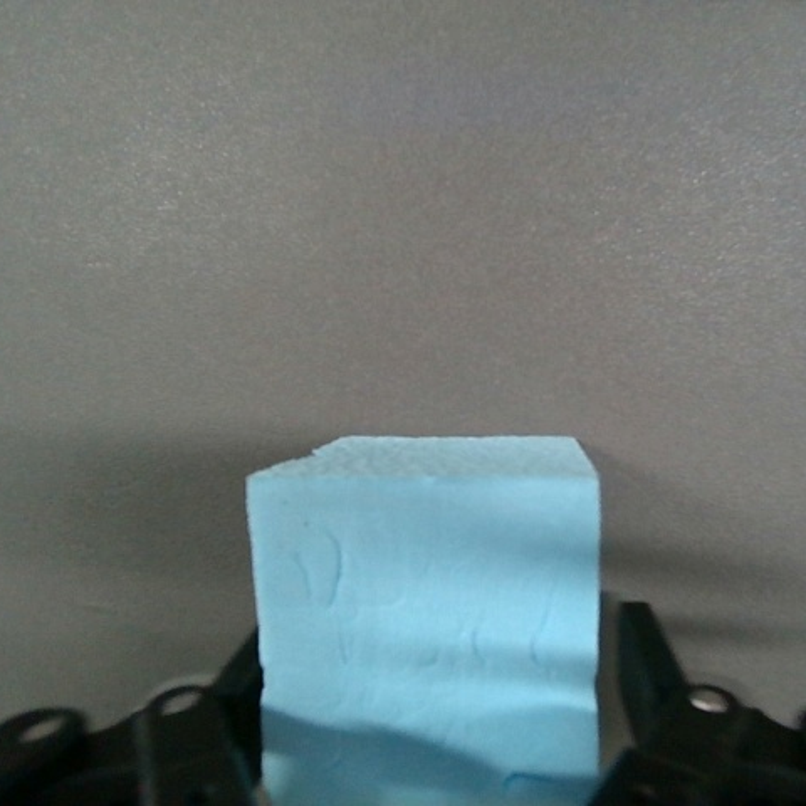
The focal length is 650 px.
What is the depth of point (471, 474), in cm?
10.4
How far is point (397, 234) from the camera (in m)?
0.162
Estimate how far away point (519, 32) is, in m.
0.158
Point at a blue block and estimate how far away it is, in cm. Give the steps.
Location: (425, 566)
Edges: (259, 621), (596, 621)
Apparent size = 596 - 259 = 337 px
Physical size: about 5.4 cm
Depth = focal length * physical size / apparent size = 650 * 5.4 / 337 = 10.4 cm
